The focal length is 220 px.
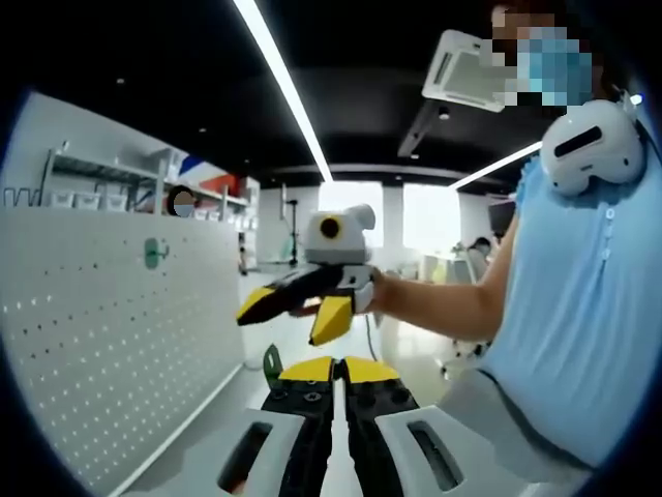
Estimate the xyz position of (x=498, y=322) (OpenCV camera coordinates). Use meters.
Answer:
(0.257, 0.107, 0.264)

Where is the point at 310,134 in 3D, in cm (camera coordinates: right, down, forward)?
(-33.7, -171.0, 280.1)

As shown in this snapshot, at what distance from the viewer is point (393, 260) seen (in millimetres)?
5213

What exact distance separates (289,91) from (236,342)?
2.240 meters

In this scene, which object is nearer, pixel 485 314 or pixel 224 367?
pixel 485 314

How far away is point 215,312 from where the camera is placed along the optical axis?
40.5 cm

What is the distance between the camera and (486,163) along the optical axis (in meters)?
3.849

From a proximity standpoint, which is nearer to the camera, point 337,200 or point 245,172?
point 245,172

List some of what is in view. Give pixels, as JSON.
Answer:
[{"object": "light blue shirt", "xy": [579, 311]}, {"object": "white headset", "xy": [592, 145]}, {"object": "white perforated pegboard", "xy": [103, 352]}, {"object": "white worktop", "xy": [202, 450]}]

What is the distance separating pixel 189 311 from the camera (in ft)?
1.062

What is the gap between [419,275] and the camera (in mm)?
5086

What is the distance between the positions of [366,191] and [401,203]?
922 mm

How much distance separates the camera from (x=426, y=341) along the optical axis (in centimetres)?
223.7

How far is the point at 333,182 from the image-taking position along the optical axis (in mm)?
5272

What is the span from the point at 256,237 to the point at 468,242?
529.4 cm

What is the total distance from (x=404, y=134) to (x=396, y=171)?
1300 millimetres

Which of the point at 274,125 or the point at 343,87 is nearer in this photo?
the point at 343,87

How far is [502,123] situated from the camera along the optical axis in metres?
2.243
